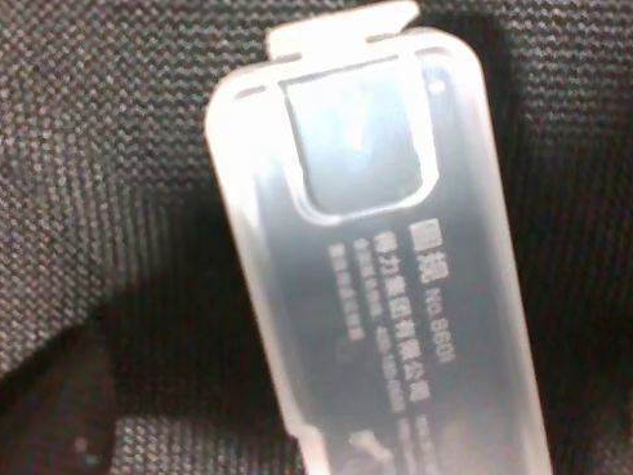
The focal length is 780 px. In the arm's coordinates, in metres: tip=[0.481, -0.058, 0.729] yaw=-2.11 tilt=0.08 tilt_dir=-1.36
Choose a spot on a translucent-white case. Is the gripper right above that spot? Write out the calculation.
Translucent-white case: at (379, 283)
Spot straight below the gripper: (382, 360)
Error right in the picture ≈ -0.002 m
Error up in the picture ≈ 0.025 m
Picture right, in the arm's axes = (cos(yaw), sin(yaw)) = (cos(-2.11), sin(-2.11)) = (-0.513, -0.858)
Picture up, in the arm's axes = (-sin(yaw), cos(yaw)) = (0.858, -0.513)
Move = error right × picture right + error up × picture up = -0.002 × (-0.513, -0.858) + 0.025 × (0.858, -0.513) = (0.022, -0.011) m
Goal = tip + move = (0.481, -0.058) + (0.022, -0.011) = (0.503, -0.069) m
Distance to move = √(0.022² + (-0.011)²) = 0.025 m
Lined up (within 0.02 m)? 0.025 ≥ 0.02, so no
